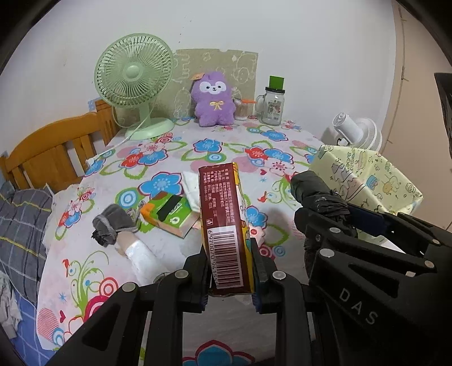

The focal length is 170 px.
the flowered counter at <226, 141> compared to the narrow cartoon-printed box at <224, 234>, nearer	The narrow cartoon-printed box
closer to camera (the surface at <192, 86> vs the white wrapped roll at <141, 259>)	The white wrapped roll at <141, 259>
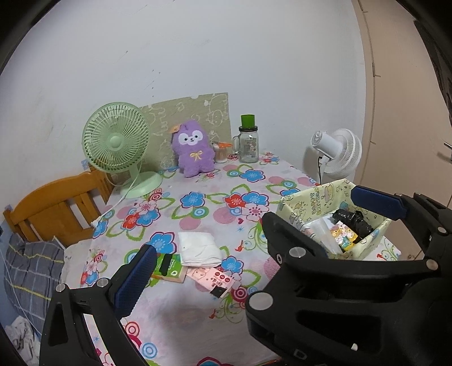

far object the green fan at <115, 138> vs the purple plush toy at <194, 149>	The purple plush toy
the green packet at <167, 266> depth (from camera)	27.7 cm
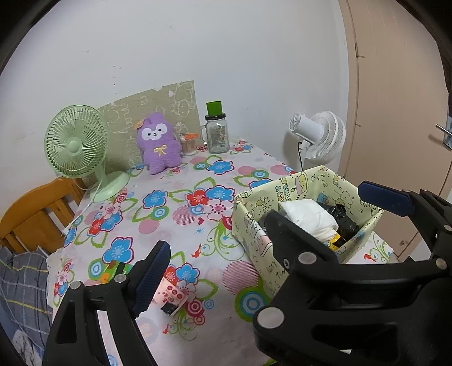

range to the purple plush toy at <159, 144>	52.4 cm
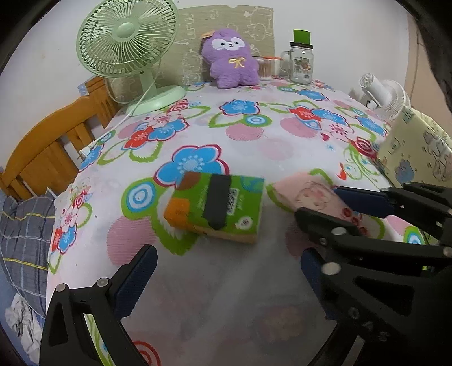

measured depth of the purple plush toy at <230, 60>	34.5 cm
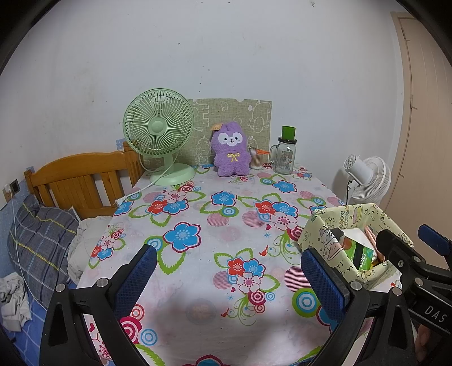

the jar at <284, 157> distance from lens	62.7 cm
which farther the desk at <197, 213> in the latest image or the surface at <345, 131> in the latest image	The surface at <345, 131> in the latest image
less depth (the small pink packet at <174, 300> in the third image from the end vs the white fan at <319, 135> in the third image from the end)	The small pink packet
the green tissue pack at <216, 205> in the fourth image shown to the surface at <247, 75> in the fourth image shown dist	41.3 cm
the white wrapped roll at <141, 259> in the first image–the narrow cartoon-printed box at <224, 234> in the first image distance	15.1 cm
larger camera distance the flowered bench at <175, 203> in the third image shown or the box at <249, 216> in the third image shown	The flowered bench
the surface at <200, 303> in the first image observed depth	6.6 cm
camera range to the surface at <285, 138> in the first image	49.2 cm
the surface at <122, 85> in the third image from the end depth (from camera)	44.6 cm
